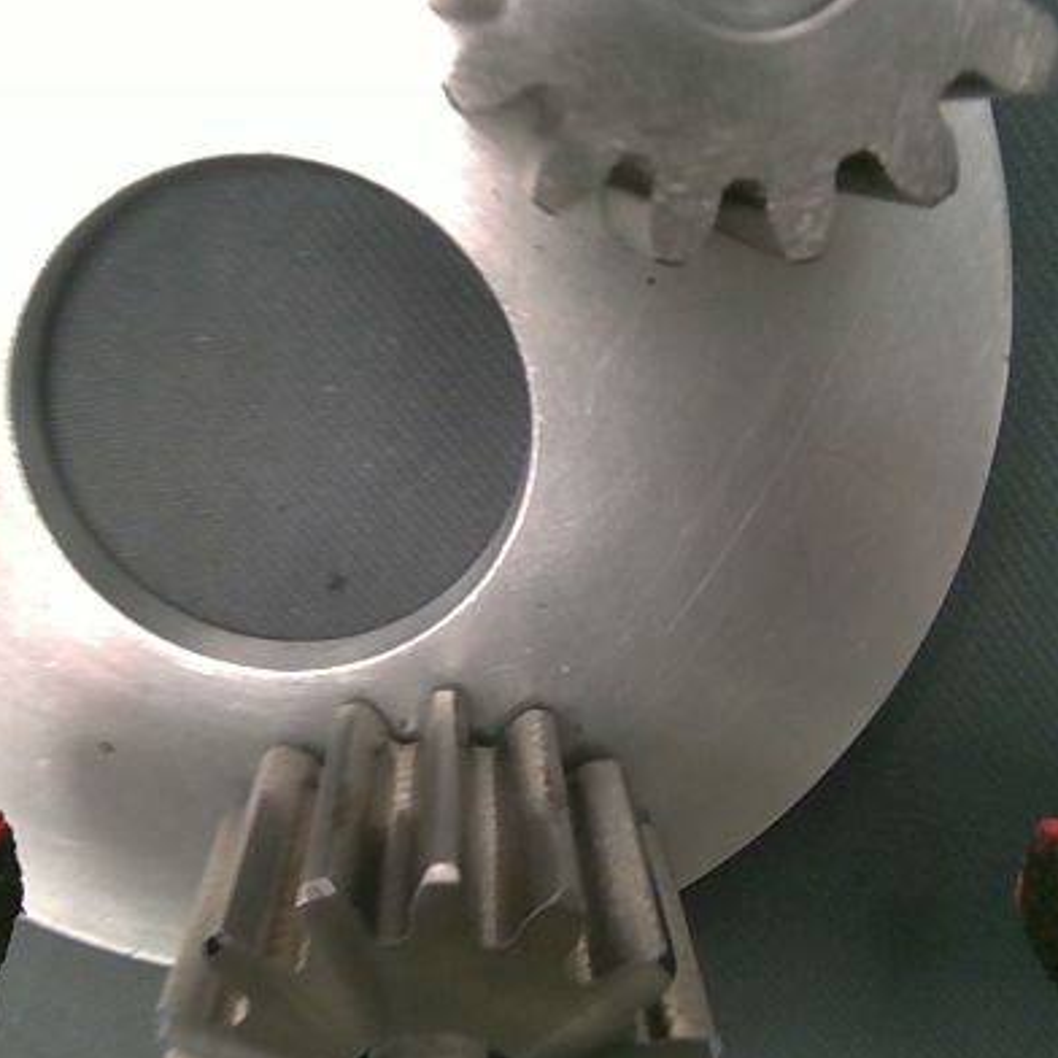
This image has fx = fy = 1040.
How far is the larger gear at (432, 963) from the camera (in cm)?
9.1
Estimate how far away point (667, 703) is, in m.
0.112
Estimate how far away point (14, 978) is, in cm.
14.0
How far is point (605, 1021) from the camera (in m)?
0.086
